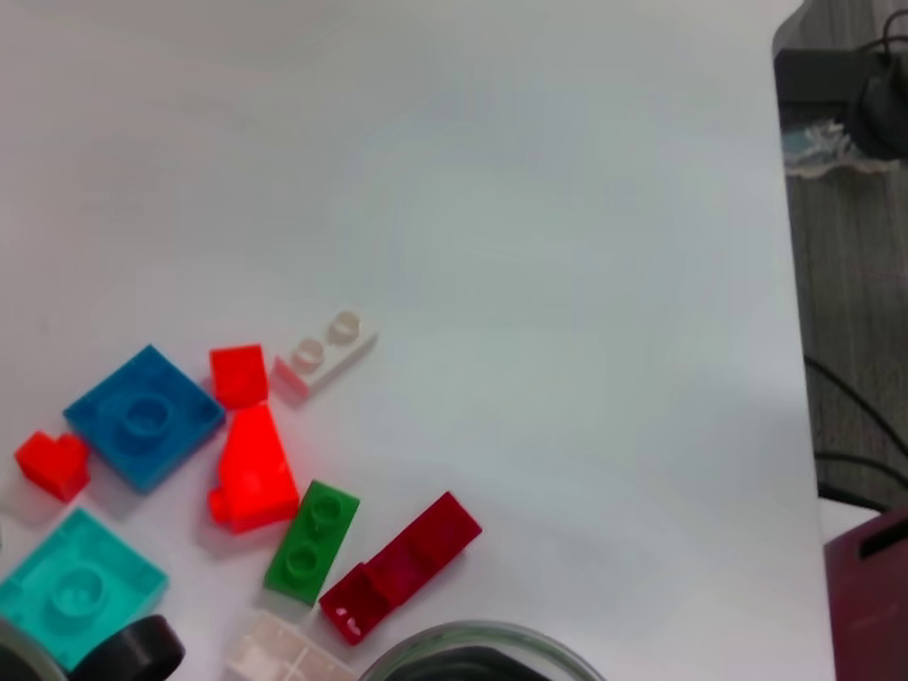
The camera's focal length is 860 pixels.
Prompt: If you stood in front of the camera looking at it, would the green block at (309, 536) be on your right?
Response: yes

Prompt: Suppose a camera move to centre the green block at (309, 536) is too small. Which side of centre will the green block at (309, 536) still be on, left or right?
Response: left

